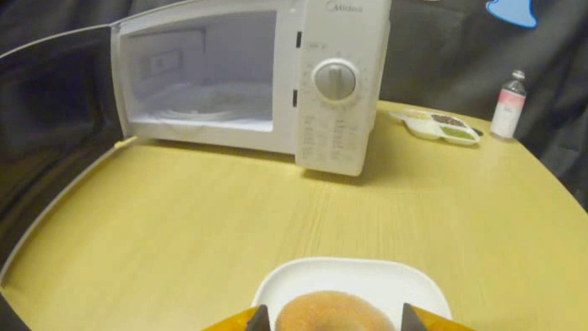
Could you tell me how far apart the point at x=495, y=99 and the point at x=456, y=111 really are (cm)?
13 cm
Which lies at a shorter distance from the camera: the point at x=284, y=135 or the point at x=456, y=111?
The point at x=284, y=135
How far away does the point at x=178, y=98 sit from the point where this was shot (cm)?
46 cm
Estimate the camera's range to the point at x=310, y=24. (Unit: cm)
24 cm
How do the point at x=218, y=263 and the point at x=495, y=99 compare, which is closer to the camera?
The point at x=218, y=263
